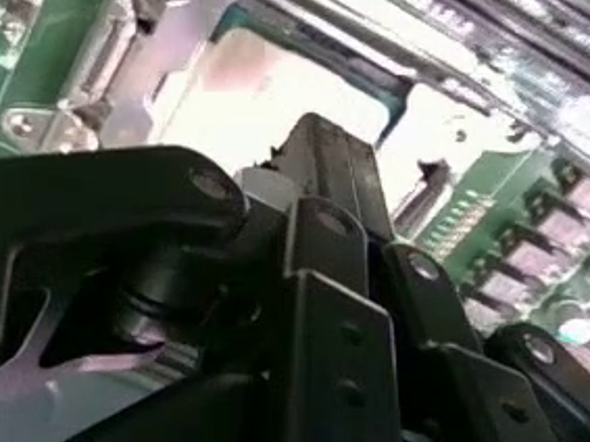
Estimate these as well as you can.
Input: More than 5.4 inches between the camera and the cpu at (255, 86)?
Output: yes
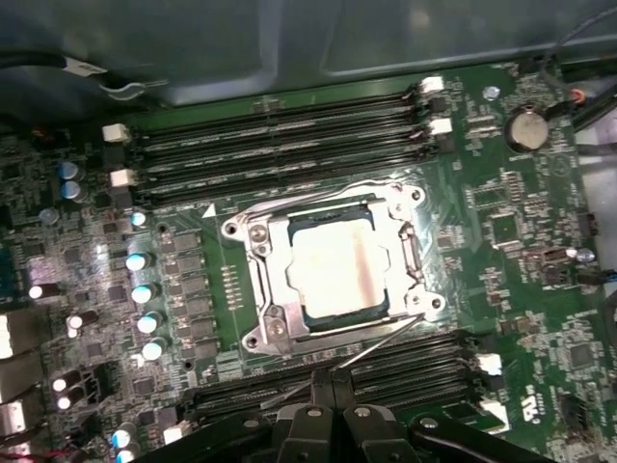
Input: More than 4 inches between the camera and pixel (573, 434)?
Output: yes
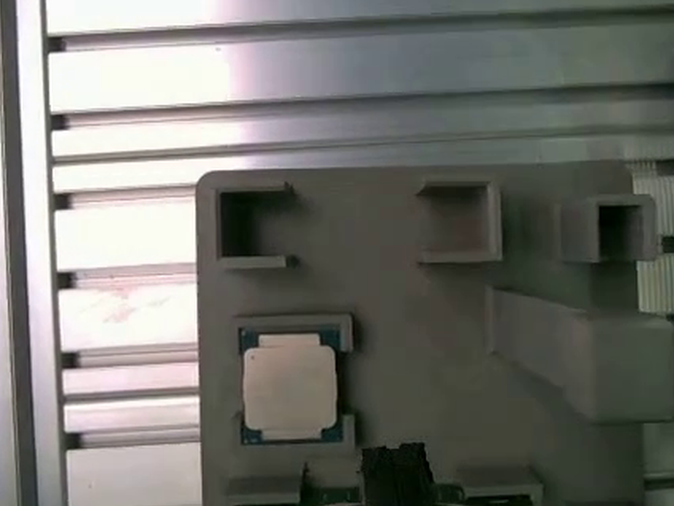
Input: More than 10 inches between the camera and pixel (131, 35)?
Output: yes
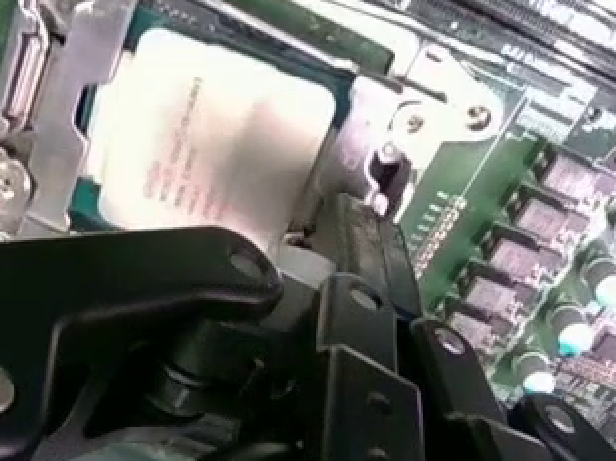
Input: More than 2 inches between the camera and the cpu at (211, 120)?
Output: yes
